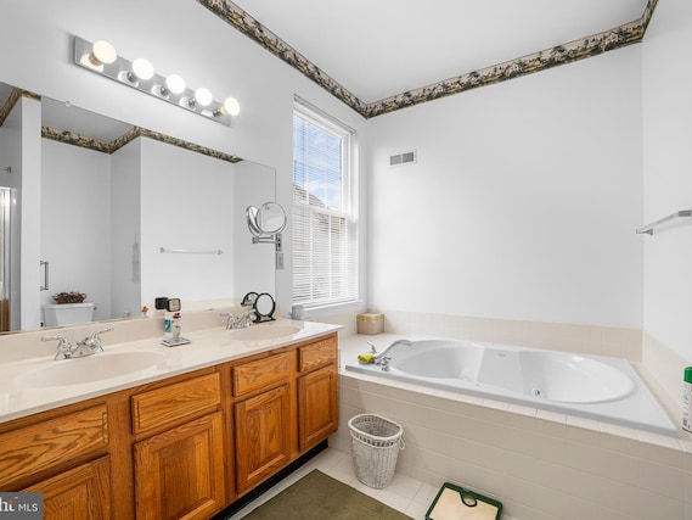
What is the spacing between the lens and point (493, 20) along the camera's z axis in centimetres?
223

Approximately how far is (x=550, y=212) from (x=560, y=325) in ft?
2.78

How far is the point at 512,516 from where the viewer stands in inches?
63.9

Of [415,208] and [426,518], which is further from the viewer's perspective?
[415,208]

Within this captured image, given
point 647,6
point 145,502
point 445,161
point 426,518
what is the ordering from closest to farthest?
1. point 145,502
2. point 426,518
3. point 647,6
4. point 445,161

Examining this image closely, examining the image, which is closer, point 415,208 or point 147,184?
point 147,184

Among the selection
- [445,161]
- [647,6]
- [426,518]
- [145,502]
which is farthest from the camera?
[445,161]

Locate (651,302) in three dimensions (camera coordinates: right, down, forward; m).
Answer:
(1.92, 0.27, 2.13)

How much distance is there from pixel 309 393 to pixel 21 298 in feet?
4.52

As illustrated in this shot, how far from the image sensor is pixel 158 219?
1.78 m

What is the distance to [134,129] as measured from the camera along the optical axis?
5.57ft

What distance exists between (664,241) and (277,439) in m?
2.36

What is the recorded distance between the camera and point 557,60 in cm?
252

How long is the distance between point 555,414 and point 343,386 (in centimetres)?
116

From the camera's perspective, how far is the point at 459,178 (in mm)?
2917

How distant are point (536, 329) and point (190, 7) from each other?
3124 mm

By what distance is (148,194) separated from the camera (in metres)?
1.75

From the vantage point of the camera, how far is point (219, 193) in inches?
81.3

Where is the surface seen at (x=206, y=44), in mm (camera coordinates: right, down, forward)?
(-823, -1267, 2013)

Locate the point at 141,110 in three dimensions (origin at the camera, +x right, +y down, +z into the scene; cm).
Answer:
(-103, -75, 172)

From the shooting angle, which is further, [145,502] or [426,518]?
[426,518]

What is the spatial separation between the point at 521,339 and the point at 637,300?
0.79 meters

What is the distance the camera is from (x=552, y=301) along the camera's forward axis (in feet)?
8.41
